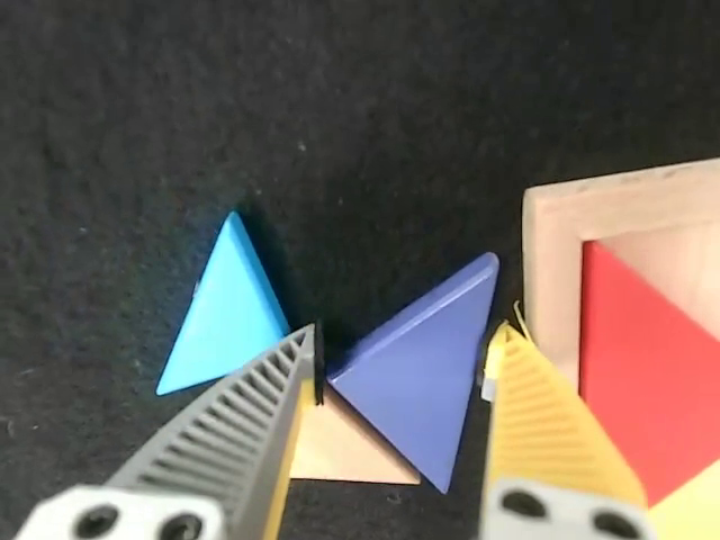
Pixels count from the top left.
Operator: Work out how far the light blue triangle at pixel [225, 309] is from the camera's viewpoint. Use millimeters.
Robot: Its depth is about 110 mm.
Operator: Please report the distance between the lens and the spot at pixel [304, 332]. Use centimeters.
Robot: Depth: 11.5 cm.
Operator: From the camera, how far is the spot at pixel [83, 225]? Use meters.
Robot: It's roughly 0.110 m from the lens.
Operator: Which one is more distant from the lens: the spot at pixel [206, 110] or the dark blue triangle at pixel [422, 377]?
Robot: It's the dark blue triangle at pixel [422, 377].
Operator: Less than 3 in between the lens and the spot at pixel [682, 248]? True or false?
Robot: False.
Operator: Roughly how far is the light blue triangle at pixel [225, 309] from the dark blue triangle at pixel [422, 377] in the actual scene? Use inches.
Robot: It comes to 1.9 in.
